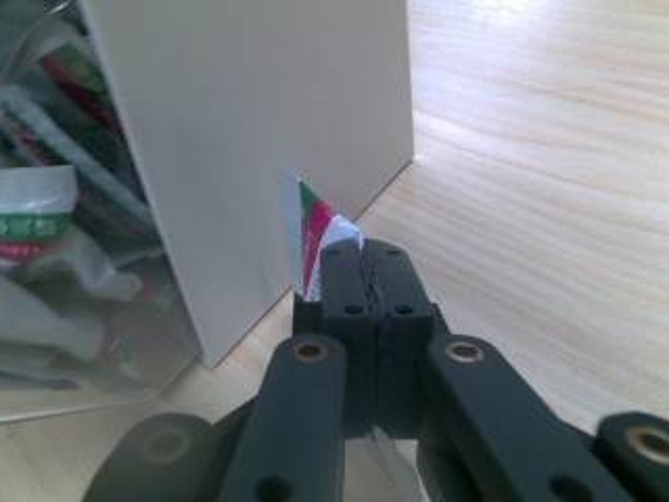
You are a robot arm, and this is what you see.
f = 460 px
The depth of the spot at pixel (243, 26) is 11 centimetres.
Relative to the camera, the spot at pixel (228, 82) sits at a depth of 11 centimetres.
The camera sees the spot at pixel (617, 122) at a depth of 20 centimetres.
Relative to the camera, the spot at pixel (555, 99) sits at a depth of 21 centimetres.
